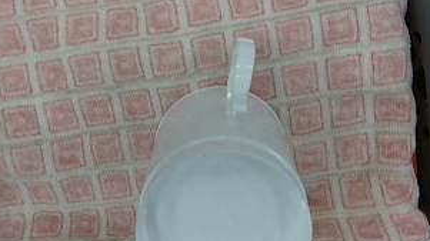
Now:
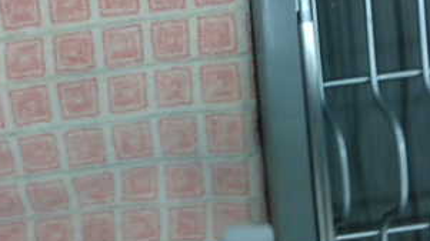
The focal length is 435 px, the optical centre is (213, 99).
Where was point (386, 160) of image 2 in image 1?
out of view
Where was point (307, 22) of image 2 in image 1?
out of view
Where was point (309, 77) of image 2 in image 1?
out of view
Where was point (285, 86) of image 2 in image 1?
out of view
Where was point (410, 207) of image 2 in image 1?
out of view
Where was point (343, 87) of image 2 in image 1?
out of view
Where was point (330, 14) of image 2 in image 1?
out of view
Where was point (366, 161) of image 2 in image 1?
out of view
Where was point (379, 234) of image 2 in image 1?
out of view
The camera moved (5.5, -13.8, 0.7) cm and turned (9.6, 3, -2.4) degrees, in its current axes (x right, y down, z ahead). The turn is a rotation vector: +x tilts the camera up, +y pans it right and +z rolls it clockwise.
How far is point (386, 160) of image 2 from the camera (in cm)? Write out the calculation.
Match in image 1: out of view, so can't triangulate
Depth: about 27.9 cm
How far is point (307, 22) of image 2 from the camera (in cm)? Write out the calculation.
Match in image 1: out of view, so can't triangulate
Depth: about 18.1 cm
